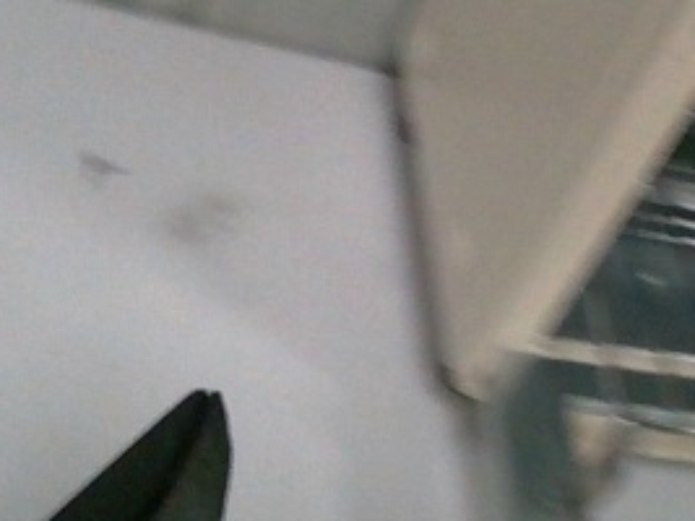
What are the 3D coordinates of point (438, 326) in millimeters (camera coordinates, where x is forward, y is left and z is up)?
(422, -37, -26)

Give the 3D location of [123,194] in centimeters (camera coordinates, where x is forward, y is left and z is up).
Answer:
(42.5, 8.8, 2.7)

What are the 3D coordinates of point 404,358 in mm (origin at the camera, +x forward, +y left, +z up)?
(406, -23, -37)

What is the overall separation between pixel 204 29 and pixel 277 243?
0.455ft

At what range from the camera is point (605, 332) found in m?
0.407

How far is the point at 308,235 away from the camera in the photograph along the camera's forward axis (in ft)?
1.439

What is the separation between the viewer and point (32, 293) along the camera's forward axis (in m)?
0.380

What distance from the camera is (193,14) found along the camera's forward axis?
1.654 feet

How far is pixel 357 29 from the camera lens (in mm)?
506

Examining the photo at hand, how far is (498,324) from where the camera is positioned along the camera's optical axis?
1.141ft

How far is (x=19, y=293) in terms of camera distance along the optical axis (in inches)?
14.89

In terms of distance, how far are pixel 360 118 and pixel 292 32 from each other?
56 mm

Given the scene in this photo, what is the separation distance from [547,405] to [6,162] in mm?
228

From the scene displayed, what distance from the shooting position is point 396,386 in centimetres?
39.7

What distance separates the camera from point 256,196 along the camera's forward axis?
17.52 inches
